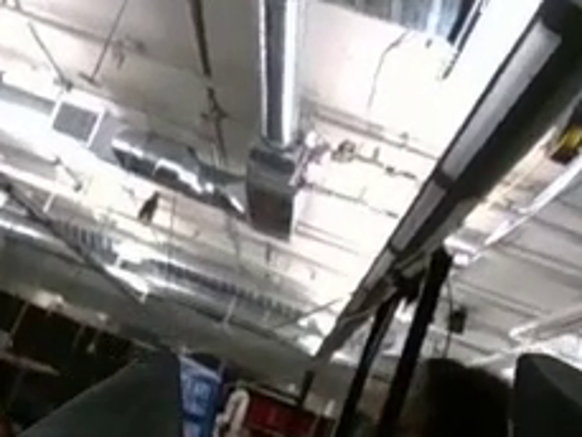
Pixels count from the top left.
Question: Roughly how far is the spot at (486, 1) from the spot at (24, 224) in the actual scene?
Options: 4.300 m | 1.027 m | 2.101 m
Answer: 4.300 m

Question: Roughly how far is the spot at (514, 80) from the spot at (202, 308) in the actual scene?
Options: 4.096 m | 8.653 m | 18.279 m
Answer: 4.096 m

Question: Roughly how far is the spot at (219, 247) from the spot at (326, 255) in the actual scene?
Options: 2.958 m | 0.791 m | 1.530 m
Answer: 0.791 m

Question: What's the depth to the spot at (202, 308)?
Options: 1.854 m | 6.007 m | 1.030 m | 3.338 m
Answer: 6.007 m

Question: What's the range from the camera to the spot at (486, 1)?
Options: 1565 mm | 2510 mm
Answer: 2510 mm

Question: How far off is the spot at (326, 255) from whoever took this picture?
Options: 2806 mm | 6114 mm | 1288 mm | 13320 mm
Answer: 6114 mm

